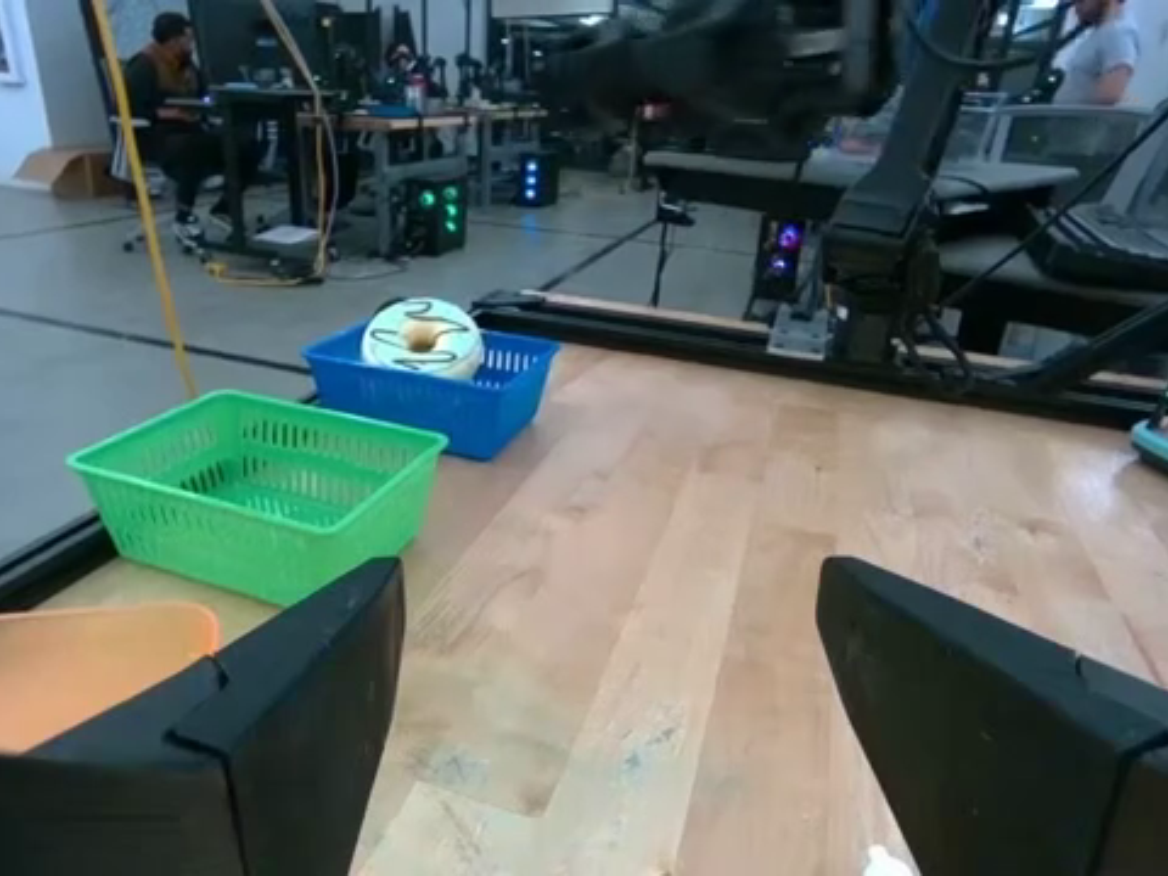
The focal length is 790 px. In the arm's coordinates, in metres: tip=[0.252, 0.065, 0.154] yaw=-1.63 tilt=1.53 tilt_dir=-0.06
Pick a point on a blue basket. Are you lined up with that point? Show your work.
Blue basket: at (458, 400)
Spot straight below the gripper: below the picture
Offset right in the picture ~ -0.058 m
Offset up in the picture ~ 0.380 m
Picture right, in the arm's axes = (cos(yaw), sin(yaw)) = (cos(-1.63), sin(-1.63)) = (-0.059, -0.998)
Picture up, in the arm's axes = (-sin(yaw), cos(yaw)) = (0.998, -0.059)
Move = offset right * picture right + offset up * picture up = -0.058 * (-0.059, -0.998) + 0.380 * (0.998, -0.059) = (0.383, 0.035) m
New position = tip + move = (0.252, 0.065) + (0.383, 0.035) = (0.635, 0.100) m
Distance to move = sqrt(0.383**2 + 0.035**2) = 0.385 m
Lined up (within 0.02 m)? 0.385 >= 0.02, so no
